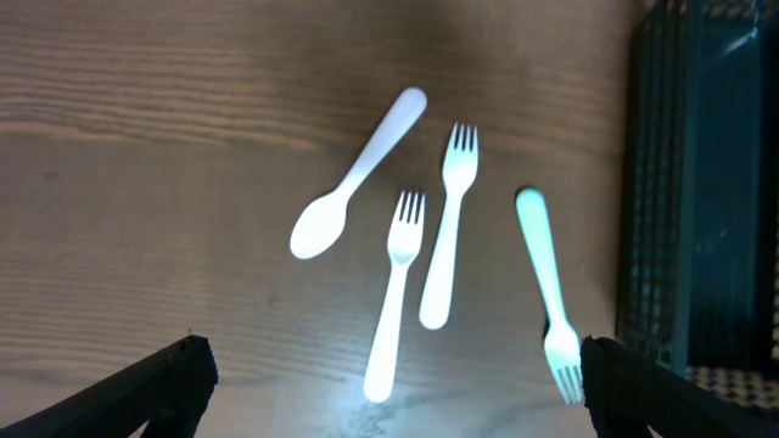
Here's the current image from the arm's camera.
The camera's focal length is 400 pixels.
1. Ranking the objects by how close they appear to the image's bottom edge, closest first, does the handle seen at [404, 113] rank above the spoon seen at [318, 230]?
No.
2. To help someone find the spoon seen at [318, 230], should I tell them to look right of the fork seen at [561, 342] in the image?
No.
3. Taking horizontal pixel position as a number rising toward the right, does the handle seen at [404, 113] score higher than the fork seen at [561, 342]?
No.
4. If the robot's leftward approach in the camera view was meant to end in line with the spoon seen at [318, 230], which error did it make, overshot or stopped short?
Stopped short.
